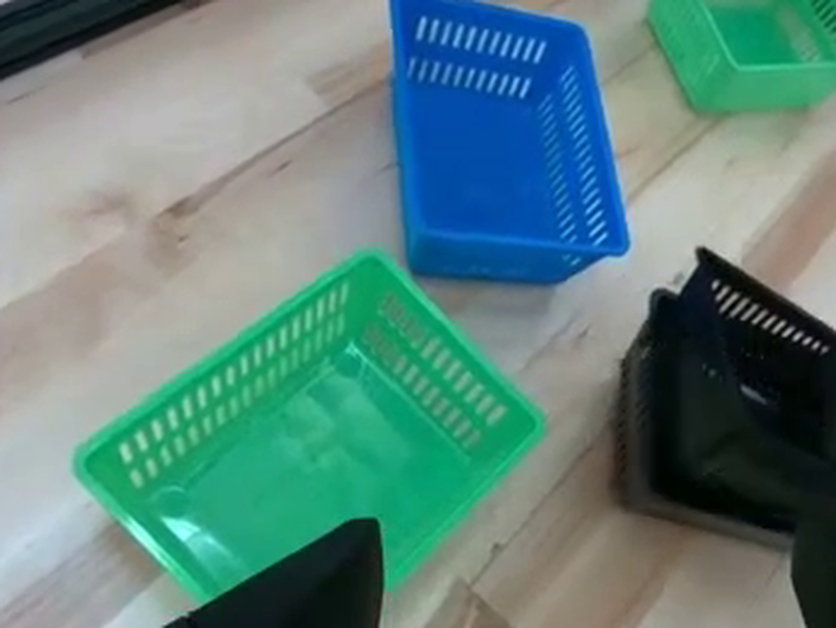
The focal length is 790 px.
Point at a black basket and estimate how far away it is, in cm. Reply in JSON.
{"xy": [720, 357], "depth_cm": 35.1}
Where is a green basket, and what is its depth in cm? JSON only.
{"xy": [764, 32], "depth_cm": 61.7}
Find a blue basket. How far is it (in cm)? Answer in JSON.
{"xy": [512, 190], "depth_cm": 46.3}
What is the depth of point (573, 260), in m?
0.41
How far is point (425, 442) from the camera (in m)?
0.38
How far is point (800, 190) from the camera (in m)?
0.57
